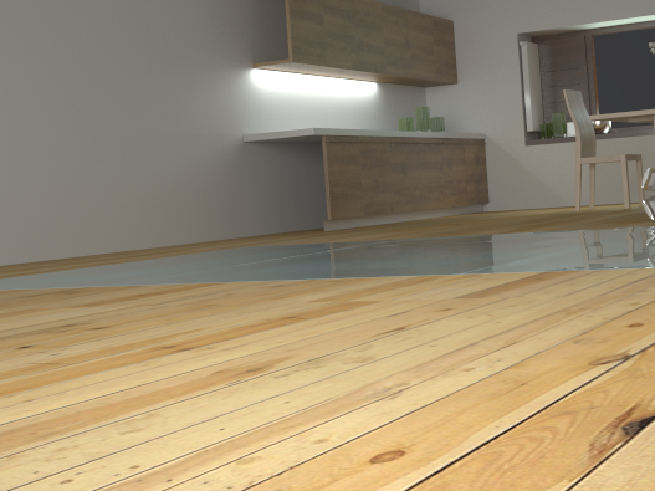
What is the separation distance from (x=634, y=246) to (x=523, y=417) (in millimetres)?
2886

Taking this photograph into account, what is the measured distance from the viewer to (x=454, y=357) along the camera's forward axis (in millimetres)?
1718

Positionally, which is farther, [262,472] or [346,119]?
[346,119]

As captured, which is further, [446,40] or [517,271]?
[446,40]

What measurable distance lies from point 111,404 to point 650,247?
2695 millimetres

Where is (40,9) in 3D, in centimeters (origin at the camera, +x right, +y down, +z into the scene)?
(-178, -148, 701)

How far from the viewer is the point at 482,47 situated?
36.5 ft

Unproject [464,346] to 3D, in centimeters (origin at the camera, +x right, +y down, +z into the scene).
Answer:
(23, 17, 183)

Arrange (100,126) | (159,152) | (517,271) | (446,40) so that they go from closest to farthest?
(517,271)
(100,126)
(159,152)
(446,40)

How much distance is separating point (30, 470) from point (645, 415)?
0.66 metres

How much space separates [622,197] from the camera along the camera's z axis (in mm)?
10483

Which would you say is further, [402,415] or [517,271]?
[517,271]

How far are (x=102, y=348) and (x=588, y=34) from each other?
9536mm

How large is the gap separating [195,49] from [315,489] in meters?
7.53

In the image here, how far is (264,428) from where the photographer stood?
1312mm

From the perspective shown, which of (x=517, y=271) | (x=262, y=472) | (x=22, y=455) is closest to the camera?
(x=262, y=472)

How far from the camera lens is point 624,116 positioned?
8252 millimetres

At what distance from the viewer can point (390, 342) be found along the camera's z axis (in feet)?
6.41

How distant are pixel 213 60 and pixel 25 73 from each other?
6.16ft

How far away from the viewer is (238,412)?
1428 mm

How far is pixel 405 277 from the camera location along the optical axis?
11.1 ft

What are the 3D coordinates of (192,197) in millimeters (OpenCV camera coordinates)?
(-983, -359, 8199)

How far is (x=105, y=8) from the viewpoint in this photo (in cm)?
749
